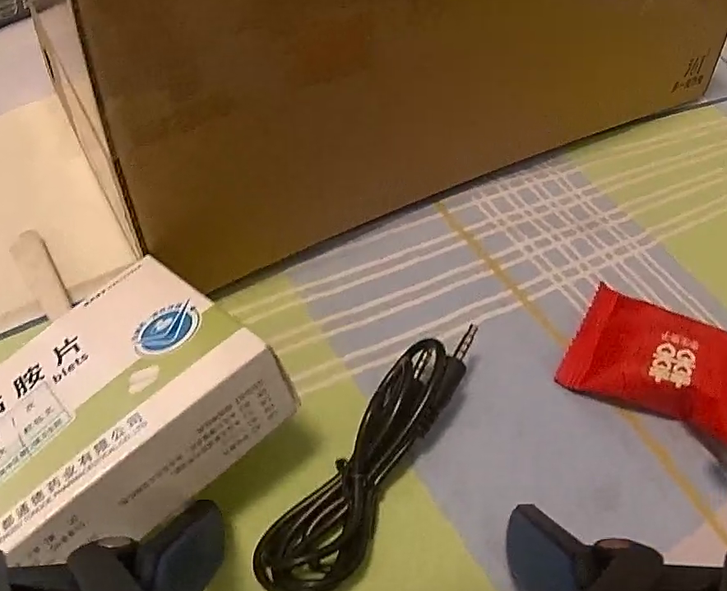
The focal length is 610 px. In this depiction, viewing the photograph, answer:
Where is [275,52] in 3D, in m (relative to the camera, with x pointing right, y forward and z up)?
(-0.024, 0.158, 0.067)

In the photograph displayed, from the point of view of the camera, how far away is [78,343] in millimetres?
150

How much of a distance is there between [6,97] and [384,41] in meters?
0.263

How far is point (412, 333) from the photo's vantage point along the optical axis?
0.200 meters

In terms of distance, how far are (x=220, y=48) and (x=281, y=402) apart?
0.302 ft

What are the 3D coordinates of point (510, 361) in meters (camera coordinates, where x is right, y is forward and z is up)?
(0.047, 0.193, -0.021)

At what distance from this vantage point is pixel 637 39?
0.242 metres

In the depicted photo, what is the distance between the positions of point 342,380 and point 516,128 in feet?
0.424

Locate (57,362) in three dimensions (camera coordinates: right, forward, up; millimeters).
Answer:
(-81, 146, -15)

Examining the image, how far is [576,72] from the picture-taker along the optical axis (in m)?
0.235

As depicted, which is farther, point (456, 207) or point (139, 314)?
point (456, 207)

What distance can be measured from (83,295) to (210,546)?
12.6 centimetres

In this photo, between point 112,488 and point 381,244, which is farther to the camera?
point 381,244

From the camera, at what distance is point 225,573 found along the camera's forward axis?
146 mm

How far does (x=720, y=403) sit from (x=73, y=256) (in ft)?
0.772

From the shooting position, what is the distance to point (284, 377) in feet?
0.463

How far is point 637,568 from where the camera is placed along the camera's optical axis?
8.3 centimetres

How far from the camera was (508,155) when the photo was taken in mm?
250

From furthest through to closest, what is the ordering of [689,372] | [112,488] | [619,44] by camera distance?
[619,44]
[689,372]
[112,488]

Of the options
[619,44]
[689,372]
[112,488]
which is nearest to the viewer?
[112,488]

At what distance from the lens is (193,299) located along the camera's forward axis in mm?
153

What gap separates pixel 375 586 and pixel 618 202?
192 mm
